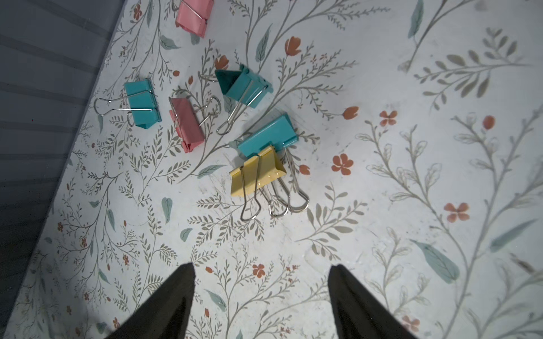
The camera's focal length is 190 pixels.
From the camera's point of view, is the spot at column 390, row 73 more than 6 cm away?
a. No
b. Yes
b

